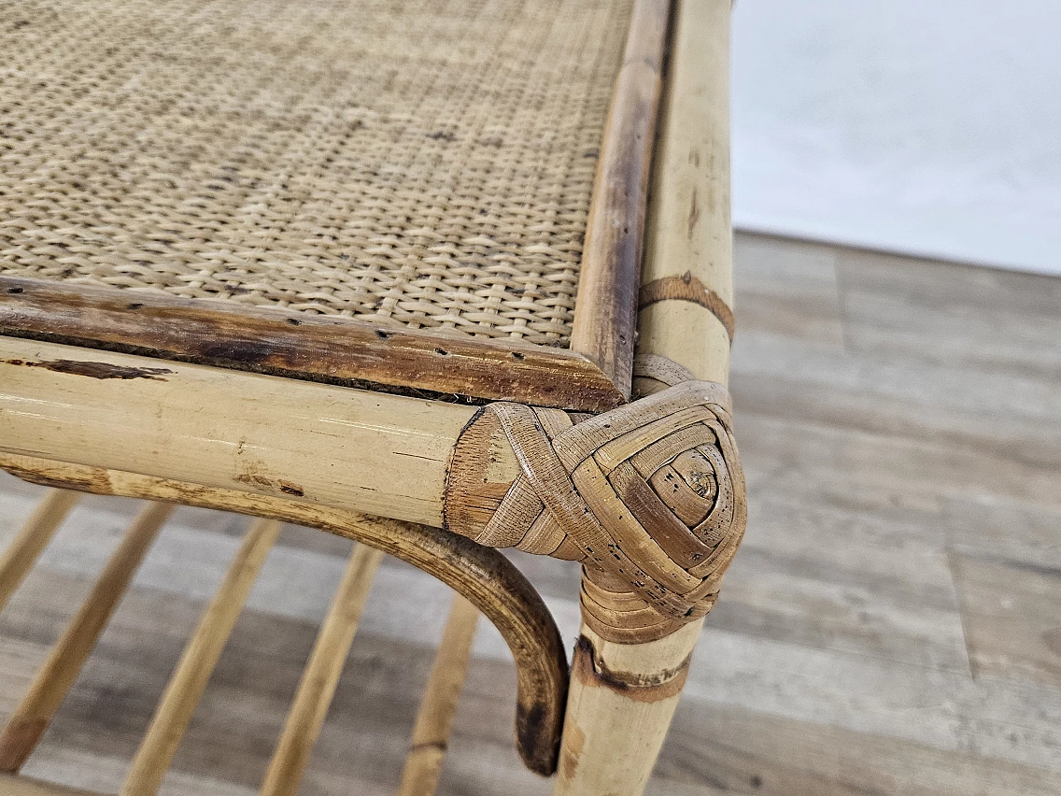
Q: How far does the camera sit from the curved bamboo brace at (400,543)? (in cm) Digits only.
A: 31.7
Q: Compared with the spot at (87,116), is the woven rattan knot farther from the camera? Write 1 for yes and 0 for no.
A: 0
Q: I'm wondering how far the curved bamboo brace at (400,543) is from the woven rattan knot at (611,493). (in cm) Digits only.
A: 7.2
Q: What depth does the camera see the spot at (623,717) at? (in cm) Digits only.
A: 31.2
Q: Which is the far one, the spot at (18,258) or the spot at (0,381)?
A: spot at (18,258)
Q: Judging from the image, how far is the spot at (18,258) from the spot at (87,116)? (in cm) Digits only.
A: 9.2
